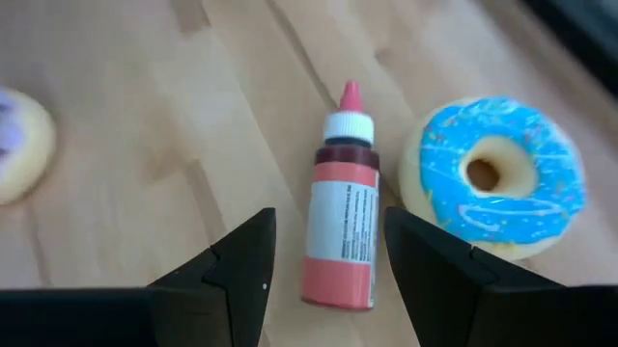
[request] The small red bottle width? A rough figure will do.
[reply] 3 centimetres
[request] Can you measure the blue-iced donut at (493,178) to the small red bottle at (339,231)? A rough figure will do.
[reply] 8 centimetres
[request] Determine the length of the small red bottle. A rough figure will do.
[reply] 12 centimetres
